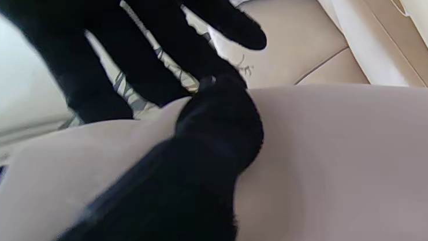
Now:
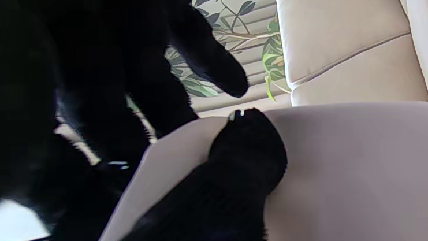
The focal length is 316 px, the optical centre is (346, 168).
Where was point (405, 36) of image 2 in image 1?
[344, 51]
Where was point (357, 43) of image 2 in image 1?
[300, 68]
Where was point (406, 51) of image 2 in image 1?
[349, 64]
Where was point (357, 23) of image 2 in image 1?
[296, 50]
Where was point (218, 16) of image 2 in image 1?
hidden
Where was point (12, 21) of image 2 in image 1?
out of view
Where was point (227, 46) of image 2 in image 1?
hidden
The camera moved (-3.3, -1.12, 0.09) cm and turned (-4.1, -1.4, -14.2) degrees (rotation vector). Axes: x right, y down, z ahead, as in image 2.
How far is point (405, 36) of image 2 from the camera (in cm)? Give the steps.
Match in image 1: (344, 51)
Lens distortion: small
Without the rotation = (344, 51) rotated by (4.1, 1.4, 14.2) degrees = (384, 29)
Disparity in x = 384 - 405 = -21 px
Pixels from centre = 384 - 346 = 38 px
Depth = (focal length * move right - pixels from centre * move ahead) / disparity = (316 * (-3.3) - 38 * 0.09) / (-21) = (-1042.8 - 3.42) / (-21) = -1046.22 / (-21) = 49.8 cm
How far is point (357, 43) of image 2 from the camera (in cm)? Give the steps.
Match in image 1: (300, 68)
Lens distortion: small
Without the rotation = (300, 68) rotated by (4.1, 1.4, 14.2) degrees = (336, 35)
Disparity in x = 336 - 357 = -21 px
Pixels from centre = 336 - 346 = -10 px
Depth = (focal length * move right - pixels from centre * move ahead) / disparity = (316 * (-3.3) - (-10) * 0.09) / (-21) = (-1042.8 - (-0.9)) / (-21) = -1041.9 / (-21) = 49.6 cm
